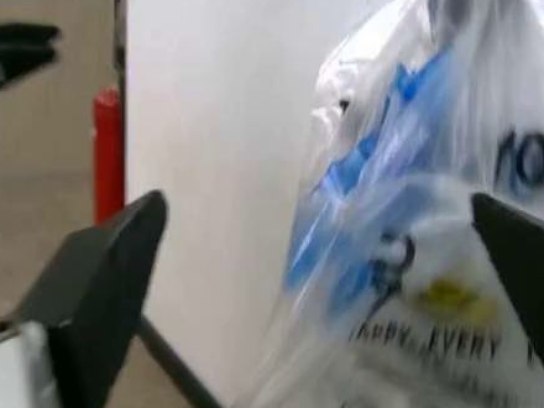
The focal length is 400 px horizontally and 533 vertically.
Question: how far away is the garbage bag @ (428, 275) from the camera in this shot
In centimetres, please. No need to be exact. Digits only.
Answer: 33

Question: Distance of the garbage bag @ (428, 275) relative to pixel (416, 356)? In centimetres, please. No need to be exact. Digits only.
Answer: 6

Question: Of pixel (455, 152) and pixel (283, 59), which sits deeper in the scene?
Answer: pixel (283, 59)

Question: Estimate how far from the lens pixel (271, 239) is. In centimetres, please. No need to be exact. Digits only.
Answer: 58

